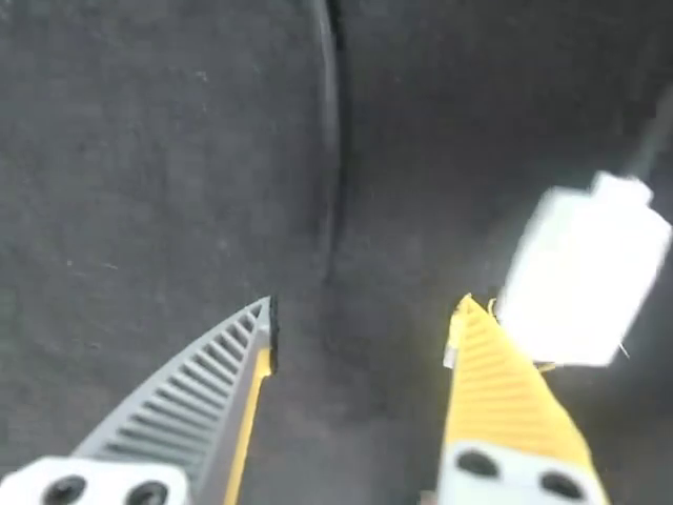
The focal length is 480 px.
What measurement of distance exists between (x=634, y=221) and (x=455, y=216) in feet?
0.149

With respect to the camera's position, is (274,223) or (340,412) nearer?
(274,223)

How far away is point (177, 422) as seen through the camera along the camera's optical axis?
8.6cm

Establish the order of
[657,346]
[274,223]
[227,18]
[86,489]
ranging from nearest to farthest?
[86,489], [227,18], [274,223], [657,346]

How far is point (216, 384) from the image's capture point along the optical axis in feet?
0.313

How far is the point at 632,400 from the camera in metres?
0.170

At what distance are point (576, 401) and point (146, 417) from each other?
0.148 meters

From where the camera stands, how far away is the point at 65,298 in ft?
0.487

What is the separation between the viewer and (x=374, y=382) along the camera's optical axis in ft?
0.541

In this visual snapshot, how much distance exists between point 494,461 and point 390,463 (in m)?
0.117

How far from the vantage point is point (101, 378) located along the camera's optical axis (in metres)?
0.162

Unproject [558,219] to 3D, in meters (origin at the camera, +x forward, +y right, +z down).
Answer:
(0.134, 0.065, -0.008)

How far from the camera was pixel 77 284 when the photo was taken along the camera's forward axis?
0.147 m

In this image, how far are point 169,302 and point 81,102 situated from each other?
2.44 inches

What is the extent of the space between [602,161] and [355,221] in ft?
0.230

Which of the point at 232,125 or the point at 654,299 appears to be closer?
the point at 232,125

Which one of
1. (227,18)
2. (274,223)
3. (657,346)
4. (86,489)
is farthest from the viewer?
(657,346)

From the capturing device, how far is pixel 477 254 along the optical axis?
0.145 m

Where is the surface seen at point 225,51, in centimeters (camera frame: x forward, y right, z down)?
(12.0, -2.5, -4.9)

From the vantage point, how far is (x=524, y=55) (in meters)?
0.122

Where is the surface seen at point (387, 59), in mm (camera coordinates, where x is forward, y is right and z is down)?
(122, 16, -48)

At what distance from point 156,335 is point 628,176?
0.490 feet

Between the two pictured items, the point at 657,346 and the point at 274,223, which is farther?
the point at 657,346
